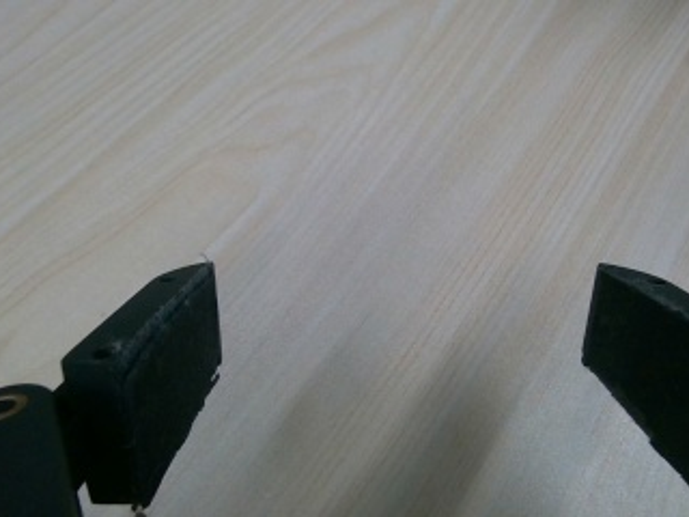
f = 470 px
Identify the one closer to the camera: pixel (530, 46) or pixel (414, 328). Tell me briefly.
Closer: pixel (414, 328)
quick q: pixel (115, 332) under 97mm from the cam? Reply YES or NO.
YES.
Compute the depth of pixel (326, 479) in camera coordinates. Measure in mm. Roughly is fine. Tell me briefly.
Depth: 122mm.
